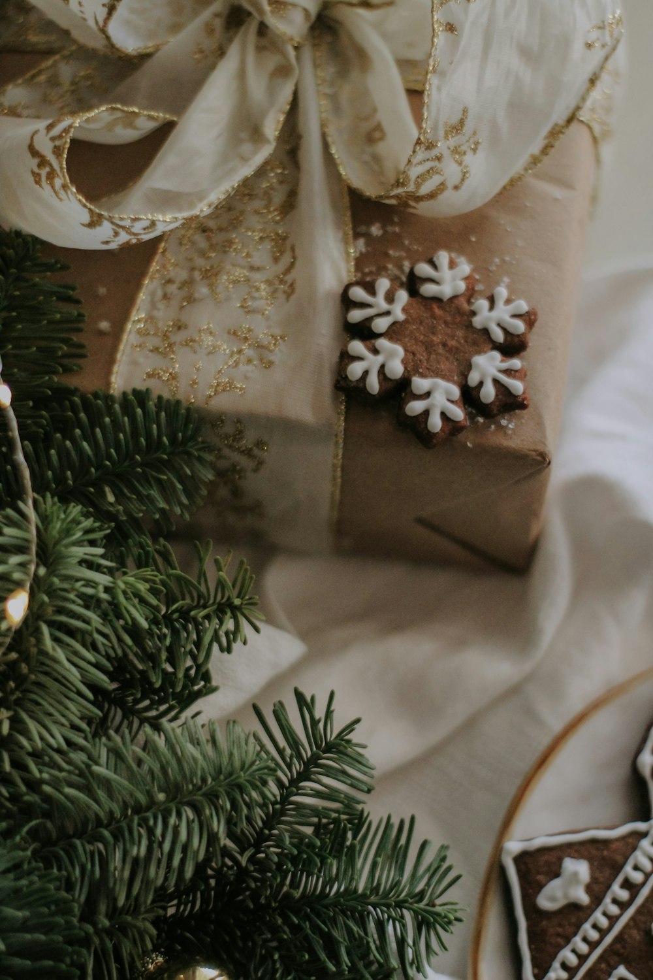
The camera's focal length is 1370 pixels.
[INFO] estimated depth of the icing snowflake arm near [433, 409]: 51cm
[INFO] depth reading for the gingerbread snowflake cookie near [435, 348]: 52cm
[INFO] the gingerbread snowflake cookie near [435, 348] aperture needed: 7cm
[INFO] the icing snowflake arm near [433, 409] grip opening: 2cm
